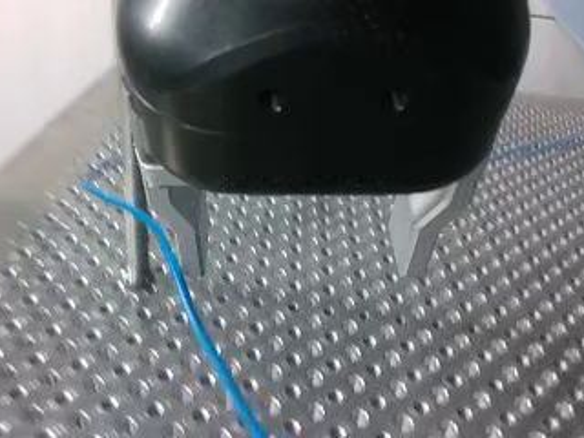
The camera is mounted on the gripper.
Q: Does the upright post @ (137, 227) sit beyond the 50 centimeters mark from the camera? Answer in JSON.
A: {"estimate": false}
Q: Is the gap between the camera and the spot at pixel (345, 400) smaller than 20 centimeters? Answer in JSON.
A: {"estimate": false}
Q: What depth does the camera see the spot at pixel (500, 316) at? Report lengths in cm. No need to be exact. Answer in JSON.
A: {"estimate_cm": 33}
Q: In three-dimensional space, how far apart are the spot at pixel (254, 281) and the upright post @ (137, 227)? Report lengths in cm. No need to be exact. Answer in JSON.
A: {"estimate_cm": 8}
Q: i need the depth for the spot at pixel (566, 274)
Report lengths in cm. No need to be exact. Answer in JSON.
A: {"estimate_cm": 37}
